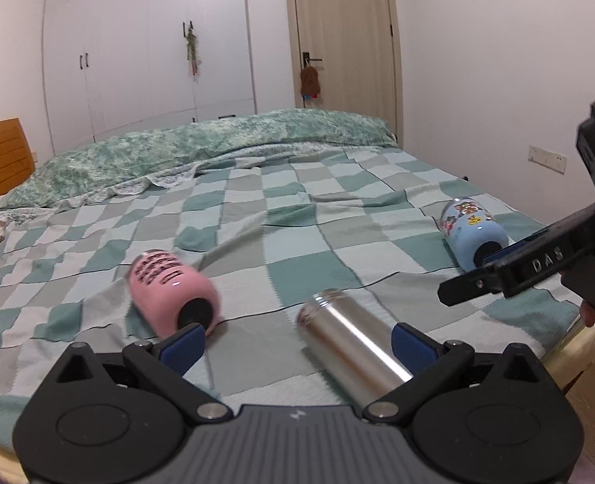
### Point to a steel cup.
(351, 344)

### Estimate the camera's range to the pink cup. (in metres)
0.26

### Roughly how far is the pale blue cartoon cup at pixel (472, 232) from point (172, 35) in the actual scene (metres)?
2.20

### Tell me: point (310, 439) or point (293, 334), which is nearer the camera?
point (310, 439)

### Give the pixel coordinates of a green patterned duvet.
(206, 156)

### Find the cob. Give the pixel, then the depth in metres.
not found

